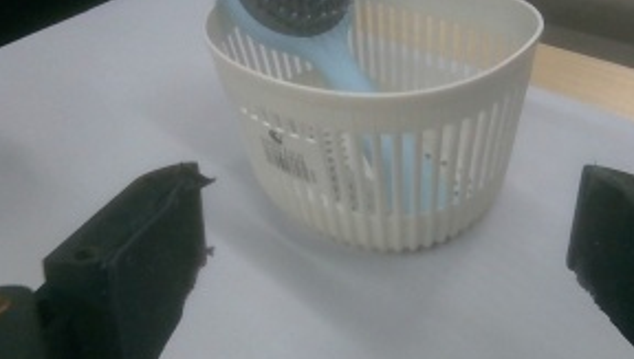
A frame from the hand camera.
Which is more close to camera, the spot at pixel <260, 95> or the spot at pixel <289, 67>?
Answer:
spot at pixel <260, 95>
What's the distance from my viewpoint to the spot at pixel <315, 159>? Use m.
Answer:
0.205
ok so the spot at pixel <388, 157> and the spot at pixel <78, 276>, which one is further away from the camera in this shot
Answer:
spot at pixel <388, 157>
Looking at this photo, would you say the spot at pixel <597, 338> is nearer to the camera than the spot at pixel <340, 3>?
Answer:
Yes
What is the true 3D distance from the spot at pixel <597, 338> to the spot at pixel <340, 3>? Use m.
Answer:
0.197
Say how far the spot at pixel <260, 95> is from the spot at pixel <388, 157>. Use m.
Answer:
0.058
What distance separates the spot at pixel <315, 159> from the spot at pixel <289, 67>? Use m.
Answer:
0.125
